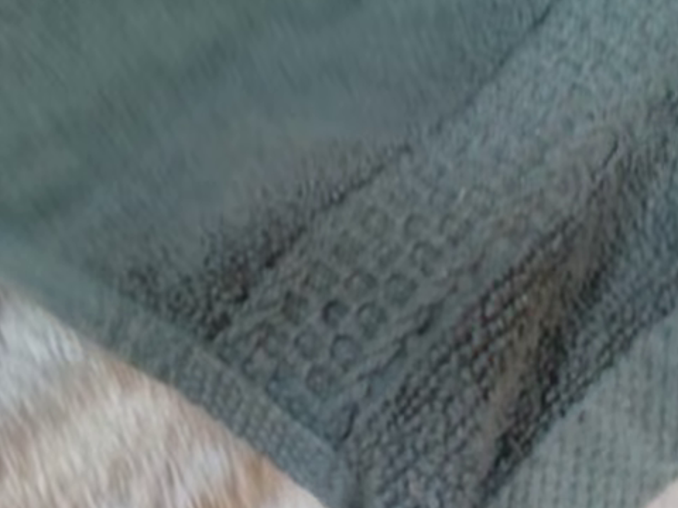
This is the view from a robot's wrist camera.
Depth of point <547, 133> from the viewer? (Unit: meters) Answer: Around 0.153 meters.
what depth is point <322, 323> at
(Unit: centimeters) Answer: Around 14.1 centimeters.
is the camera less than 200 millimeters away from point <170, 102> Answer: Yes.
